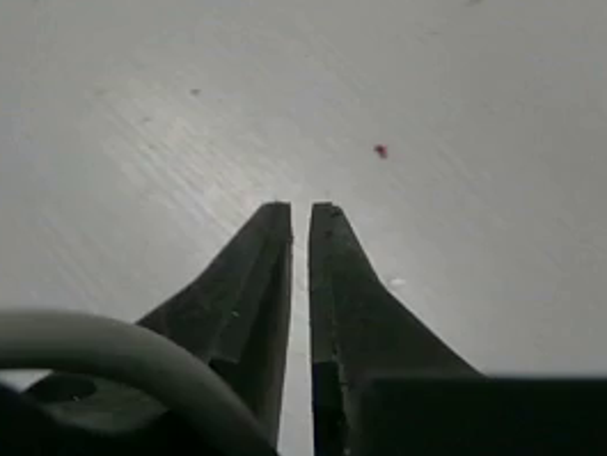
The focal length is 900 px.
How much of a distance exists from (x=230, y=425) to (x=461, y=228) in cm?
26.2

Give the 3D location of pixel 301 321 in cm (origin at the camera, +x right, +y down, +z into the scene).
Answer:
(0.0, 1.0, 9.6)

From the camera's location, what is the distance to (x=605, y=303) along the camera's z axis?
0.304 metres

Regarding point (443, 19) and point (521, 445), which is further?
point (443, 19)

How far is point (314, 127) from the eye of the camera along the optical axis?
0.339 meters

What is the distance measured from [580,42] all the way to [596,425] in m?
0.314

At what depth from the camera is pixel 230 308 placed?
10.0 centimetres

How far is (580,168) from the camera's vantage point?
1.034ft

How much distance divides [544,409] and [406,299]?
285 millimetres

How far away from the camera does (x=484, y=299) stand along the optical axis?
12.29 inches

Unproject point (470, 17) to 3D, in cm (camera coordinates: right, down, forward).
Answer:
(6.4, -8.1, 33.6)

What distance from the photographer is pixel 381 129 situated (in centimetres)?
33.4

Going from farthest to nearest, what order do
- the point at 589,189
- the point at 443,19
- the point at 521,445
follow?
the point at 443,19 > the point at 589,189 > the point at 521,445

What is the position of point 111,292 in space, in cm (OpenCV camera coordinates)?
(-7.1, 2.3, 34.1)

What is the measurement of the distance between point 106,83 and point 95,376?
0.294m

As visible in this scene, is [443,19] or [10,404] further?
[443,19]

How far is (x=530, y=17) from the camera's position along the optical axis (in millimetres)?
332

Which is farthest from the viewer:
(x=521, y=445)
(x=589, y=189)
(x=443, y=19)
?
(x=443, y=19)

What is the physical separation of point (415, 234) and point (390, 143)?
0.117ft

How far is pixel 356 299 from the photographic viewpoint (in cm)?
10.2

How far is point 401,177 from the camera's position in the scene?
328mm

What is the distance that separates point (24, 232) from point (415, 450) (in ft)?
1.115

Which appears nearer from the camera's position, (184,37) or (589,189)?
(589,189)
